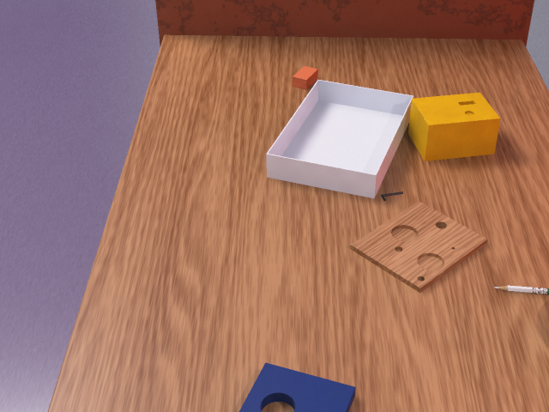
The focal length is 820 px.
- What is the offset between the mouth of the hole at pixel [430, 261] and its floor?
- about 6 mm
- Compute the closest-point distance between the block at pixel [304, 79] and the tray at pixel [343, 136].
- about 45 mm
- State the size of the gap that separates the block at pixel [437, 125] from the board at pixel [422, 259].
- about 125 mm
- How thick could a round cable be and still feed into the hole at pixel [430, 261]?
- about 38 mm
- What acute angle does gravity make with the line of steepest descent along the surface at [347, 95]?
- about 0 deg
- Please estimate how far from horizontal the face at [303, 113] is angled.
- about 89 deg
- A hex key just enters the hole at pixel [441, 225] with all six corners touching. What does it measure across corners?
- about 17 mm
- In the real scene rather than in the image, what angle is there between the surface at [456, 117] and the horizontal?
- about 0 deg
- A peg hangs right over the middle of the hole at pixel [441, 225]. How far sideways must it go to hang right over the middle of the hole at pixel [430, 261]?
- about 87 mm
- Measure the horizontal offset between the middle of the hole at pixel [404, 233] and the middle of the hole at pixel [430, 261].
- about 70 mm
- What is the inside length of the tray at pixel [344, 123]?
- about 261 mm
